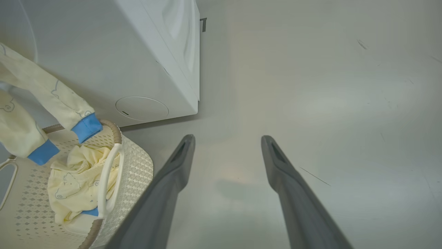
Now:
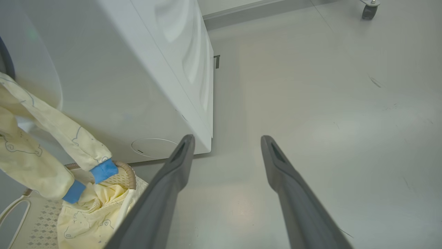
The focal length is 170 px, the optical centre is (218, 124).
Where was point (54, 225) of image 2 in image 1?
[45, 188]
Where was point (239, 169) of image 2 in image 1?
[225, 129]
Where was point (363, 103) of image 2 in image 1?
[349, 64]
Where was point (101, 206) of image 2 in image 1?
[89, 167]
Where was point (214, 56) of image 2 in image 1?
[201, 19]
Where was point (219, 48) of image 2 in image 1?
[205, 11]
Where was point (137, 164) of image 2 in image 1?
[125, 129]
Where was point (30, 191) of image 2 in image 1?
[15, 154]
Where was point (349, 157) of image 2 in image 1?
[331, 113]
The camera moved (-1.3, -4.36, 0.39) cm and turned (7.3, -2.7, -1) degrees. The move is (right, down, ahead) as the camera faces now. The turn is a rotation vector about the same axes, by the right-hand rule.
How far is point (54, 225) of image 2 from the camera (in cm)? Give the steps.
Same point in image 1: (45, 188)
Lens distortion: too large to triangulate
Estimated depth ≈ 37.8 cm
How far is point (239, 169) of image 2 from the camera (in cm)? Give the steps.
Same point in image 1: (225, 129)
Lens distortion: small
With the camera's turn undone = (225, 129) rotated by (-7.3, 2.7, 1) degrees = (233, 151)
Parallax in y = 151 − 169 = -18 px
Pixels from centre = 151 − 124 = 27 px
Depth = (focal length × move down − pixels from centre × move ahead) ÷ parallax = (170 × (-4.36) − 27 × 0.39) ÷ (-18) = (-741.2 − 10.53) ÷ (-18) = -751.73 ÷ (-18) = 41.8 cm
